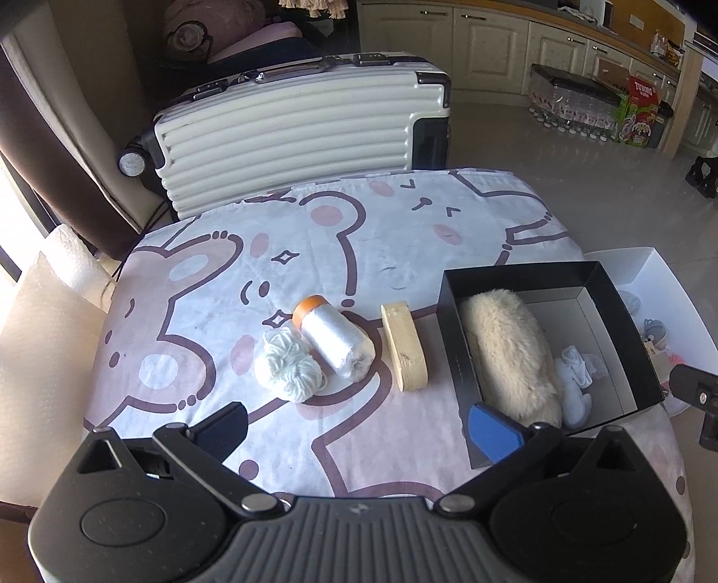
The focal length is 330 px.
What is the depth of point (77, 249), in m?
0.386
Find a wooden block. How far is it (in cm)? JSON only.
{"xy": [404, 352], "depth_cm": 29.1}
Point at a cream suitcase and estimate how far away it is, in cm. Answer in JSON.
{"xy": [296, 130], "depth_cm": 43.7}
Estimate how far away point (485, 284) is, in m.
0.324
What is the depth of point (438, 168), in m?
0.546
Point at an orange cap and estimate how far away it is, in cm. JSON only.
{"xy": [308, 307], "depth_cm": 33.2}
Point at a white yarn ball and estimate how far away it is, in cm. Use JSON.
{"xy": [287, 370], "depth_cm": 29.6}
